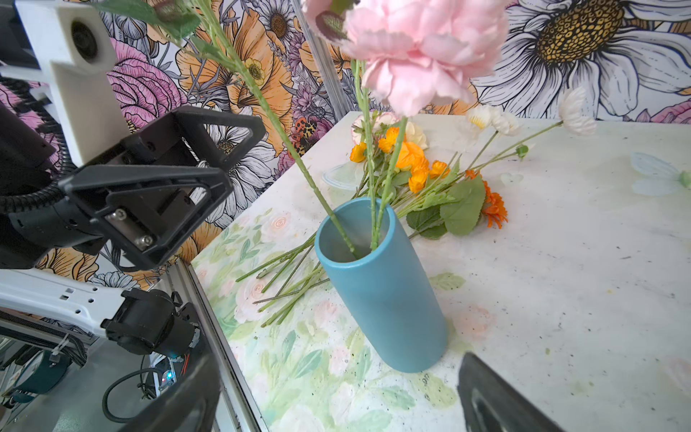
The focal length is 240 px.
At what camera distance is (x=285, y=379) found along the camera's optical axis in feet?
1.214

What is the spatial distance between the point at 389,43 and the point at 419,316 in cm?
20.8

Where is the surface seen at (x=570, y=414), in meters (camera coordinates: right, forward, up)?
(0.226, 0.234, -0.168)

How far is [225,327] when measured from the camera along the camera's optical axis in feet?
1.586

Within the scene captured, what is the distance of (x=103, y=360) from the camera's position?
1.892ft

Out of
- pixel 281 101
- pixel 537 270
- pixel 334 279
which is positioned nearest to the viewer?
pixel 334 279

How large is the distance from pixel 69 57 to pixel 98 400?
26.01 inches

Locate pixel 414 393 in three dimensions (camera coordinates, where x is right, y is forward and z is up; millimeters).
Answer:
(93, 294, -187)

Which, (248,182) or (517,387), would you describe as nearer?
(517,387)

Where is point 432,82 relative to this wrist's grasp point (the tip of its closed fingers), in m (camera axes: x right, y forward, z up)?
(0.045, 0.020, 0.115)

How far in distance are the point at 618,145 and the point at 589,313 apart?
11.26 inches

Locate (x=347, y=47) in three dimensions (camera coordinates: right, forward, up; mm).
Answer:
(4, 127, 89)

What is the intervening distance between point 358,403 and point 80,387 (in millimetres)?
673

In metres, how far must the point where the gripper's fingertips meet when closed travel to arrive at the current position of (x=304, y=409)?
0.305

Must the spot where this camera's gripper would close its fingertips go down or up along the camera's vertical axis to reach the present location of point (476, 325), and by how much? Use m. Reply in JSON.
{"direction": "down", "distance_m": 0.066}

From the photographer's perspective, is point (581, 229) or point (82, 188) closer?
point (82, 188)

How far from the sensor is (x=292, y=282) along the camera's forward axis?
0.485m

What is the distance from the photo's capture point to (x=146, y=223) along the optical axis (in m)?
0.155

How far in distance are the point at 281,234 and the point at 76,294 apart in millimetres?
354

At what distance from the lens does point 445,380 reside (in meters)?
0.290

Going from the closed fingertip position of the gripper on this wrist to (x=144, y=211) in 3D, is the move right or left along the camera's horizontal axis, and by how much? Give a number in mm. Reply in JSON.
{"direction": "left", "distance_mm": 123}

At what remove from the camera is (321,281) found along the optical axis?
453mm

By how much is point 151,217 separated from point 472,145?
1.860 ft

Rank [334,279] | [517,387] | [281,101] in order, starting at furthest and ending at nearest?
[281,101]
[517,387]
[334,279]

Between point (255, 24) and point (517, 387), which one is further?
point (255, 24)

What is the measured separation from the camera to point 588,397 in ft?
0.774

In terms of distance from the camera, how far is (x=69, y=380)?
22.99 inches
